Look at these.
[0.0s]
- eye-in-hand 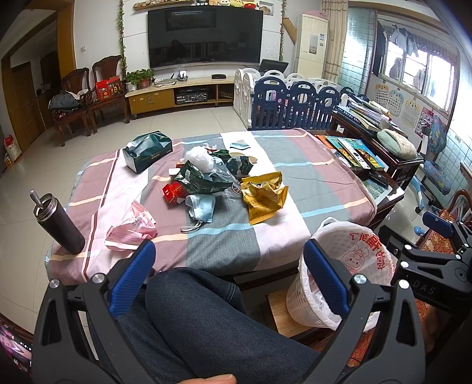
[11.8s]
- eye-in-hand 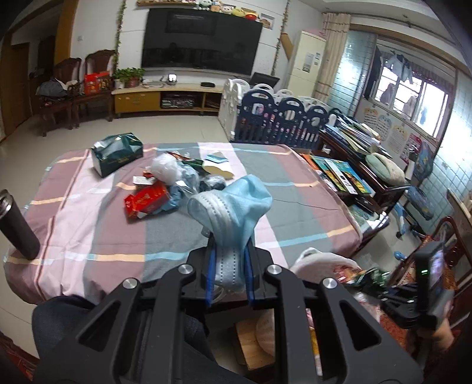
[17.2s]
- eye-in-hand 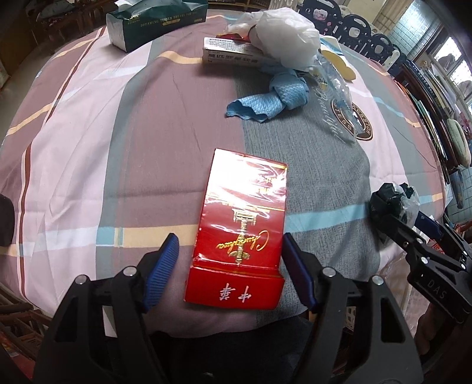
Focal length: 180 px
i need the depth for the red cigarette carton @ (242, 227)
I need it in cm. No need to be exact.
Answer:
11 cm
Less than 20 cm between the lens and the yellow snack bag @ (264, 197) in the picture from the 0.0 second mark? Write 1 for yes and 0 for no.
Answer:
0
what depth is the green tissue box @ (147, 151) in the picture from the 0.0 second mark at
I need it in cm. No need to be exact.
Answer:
53 cm
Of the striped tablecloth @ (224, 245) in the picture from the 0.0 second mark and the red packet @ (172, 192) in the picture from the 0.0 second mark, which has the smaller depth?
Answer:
The striped tablecloth
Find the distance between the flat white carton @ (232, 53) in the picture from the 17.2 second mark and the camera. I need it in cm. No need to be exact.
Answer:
16 cm
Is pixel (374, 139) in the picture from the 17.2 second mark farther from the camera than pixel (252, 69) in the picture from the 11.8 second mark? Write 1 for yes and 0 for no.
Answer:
0
